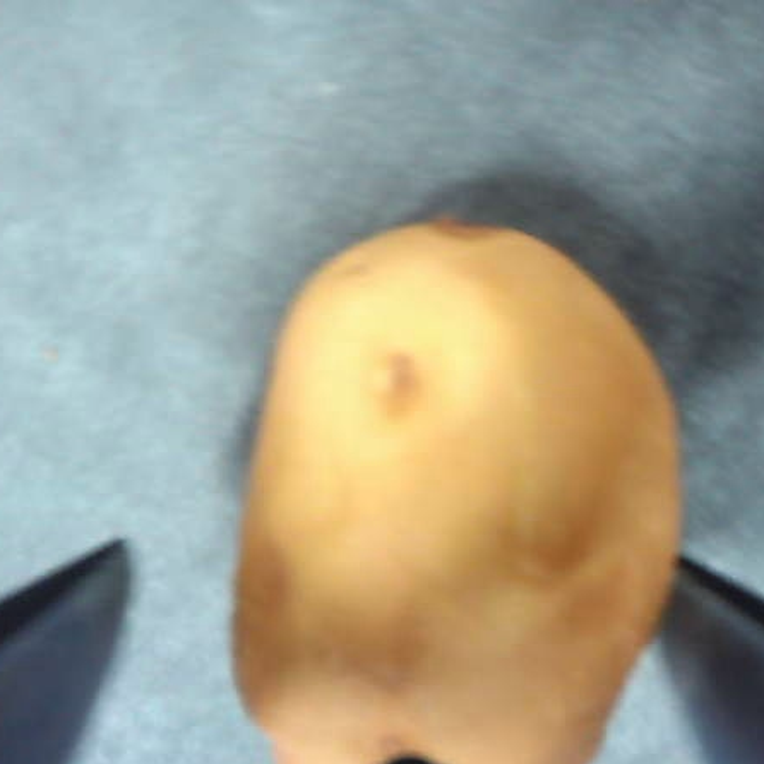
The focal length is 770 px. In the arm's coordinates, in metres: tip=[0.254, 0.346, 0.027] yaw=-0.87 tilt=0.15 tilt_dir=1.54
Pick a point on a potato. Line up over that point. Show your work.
Potato: pixel (461, 521)
Where the gripper would land: (399, 557)
Offset right in the picture ≈ 0.011 m
Offset up in the picture ≈ 0.025 m
Picture right, in the arm's axes = (cos(yaw), sin(yaw)) = (cos(-0.87), sin(-0.87)) = (0.645, -0.764)
Picture up, in the arm's axes = (-sin(yaw), cos(yaw)) = (0.764, 0.645)
Move = offset right * picture right + offset up * picture up = 0.011 * (0.645, -0.764) + 0.025 * (0.764, 0.645) = (0.026, 0.008) m
Goal = tip + move = (0.254, 0.346) + (0.026, 0.008) = (0.280, 0.354) m
Length of the move = sqrt(0.026^2 + 0.008^2) = 0.027 m
Lined up already (within 0.02 m)? 0.027 >= 0.02, so no
